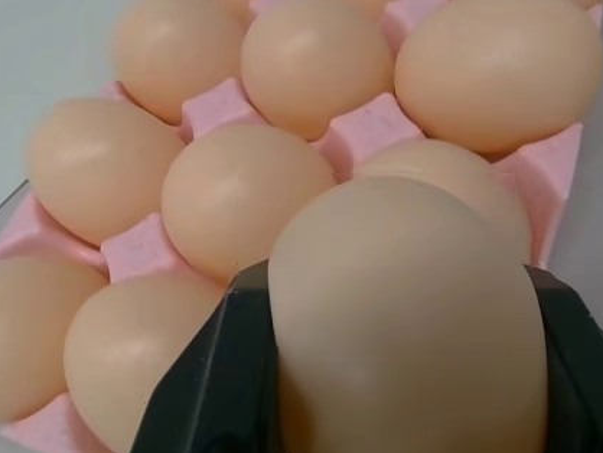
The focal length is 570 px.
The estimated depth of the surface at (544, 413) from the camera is three inches.
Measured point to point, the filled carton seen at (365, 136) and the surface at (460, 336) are three inches apart.
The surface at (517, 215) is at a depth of five inches.
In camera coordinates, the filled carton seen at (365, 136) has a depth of five inches.
